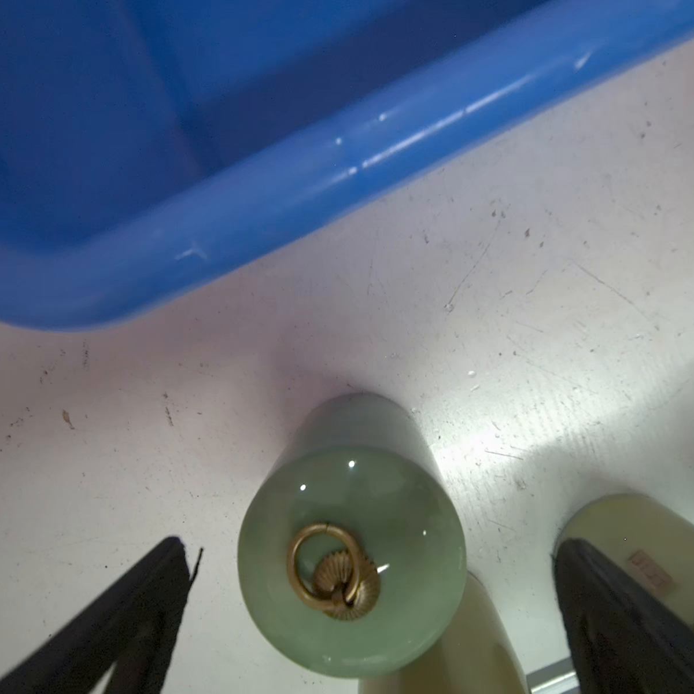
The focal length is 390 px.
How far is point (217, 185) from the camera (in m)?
0.083
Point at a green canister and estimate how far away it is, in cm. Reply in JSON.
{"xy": [351, 543], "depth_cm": 11.9}
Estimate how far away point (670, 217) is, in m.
0.204
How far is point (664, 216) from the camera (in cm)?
20.4
